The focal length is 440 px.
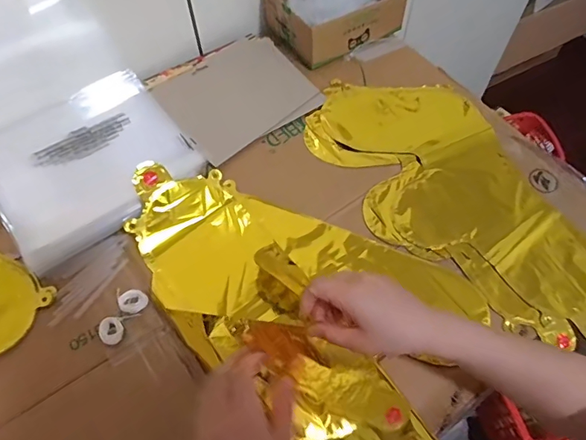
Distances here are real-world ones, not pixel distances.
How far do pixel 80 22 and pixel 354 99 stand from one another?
1.211 feet

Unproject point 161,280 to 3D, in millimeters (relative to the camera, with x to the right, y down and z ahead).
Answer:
(-143, 67, 494)

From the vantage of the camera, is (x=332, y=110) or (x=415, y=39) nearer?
(x=332, y=110)

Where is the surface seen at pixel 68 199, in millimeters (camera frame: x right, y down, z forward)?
(-261, -24, 533)

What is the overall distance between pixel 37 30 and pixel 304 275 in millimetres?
440

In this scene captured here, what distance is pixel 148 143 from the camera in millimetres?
567

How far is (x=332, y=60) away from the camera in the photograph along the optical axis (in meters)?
0.677

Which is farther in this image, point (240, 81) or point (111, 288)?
point (240, 81)

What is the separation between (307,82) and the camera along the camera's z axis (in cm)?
64.9

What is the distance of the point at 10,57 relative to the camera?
560 millimetres

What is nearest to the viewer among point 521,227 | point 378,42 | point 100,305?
point 100,305

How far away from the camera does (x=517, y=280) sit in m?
0.502

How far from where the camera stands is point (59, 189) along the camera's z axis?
1.768ft

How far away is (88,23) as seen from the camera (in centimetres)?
58.2

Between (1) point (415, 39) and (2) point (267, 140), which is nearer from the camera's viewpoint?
(2) point (267, 140)

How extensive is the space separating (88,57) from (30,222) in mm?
238

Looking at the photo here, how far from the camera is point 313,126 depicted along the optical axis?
613 millimetres

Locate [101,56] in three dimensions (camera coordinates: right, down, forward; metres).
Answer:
(-0.257, -0.221, 0.614)

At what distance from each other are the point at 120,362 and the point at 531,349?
39.6 centimetres

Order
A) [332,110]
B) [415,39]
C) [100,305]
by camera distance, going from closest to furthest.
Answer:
[100,305]
[332,110]
[415,39]

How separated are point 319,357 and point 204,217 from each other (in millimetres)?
220

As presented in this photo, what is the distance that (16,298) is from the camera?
19.25 inches

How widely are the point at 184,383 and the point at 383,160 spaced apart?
356 mm
